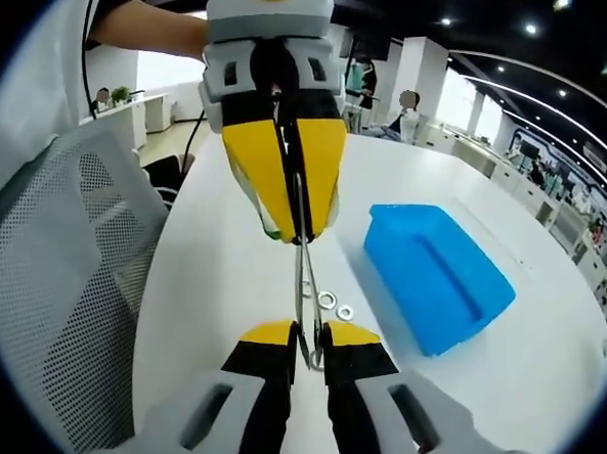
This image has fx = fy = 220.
In this image, is the spot at x=155, y=303 over 9 centimetres away from the camera? yep
What is the distance between the camera and the spot at x=394, y=316? Roughly is fine. Write numbers in words. eighteen centimetres
depth from camera for the spot at x=465, y=210
Roughly is fine. Write numbers in words. thirty-nine centimetres
The spot at x=160, y=331 is it farther from camera than the spot at x=470, y=198? nope
Where along the depth axis is the spot at x=322, y=382, counting from the camera? Roughly is fine. Write numbers in words. thirteen centimetres
What's the depth to the spot at x=218, y=167? Roughly is fine. Write numbers in words. thirty-eight centimetres
What distance separates the spot at x=394, y=316 from the spot at x=465, y=210? Roughly is fine. Write numbers in words. thirty-seven centimetres
